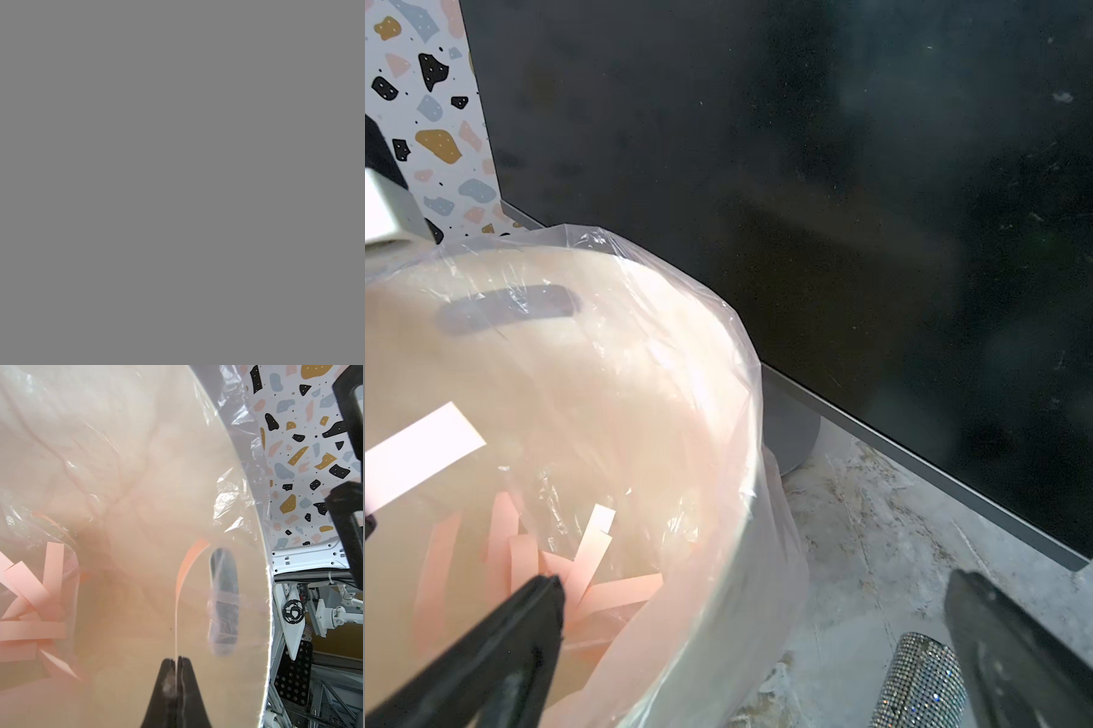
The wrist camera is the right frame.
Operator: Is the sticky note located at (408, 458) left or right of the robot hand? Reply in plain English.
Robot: From what I can see, left.
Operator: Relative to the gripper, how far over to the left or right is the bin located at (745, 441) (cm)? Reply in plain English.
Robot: Around 0.7 centimeters left.
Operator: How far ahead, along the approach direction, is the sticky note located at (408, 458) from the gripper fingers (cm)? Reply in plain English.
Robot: Around 5.9 centimeters forward.
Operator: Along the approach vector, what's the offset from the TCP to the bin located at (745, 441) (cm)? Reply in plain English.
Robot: Something like 7.7 centimeters.
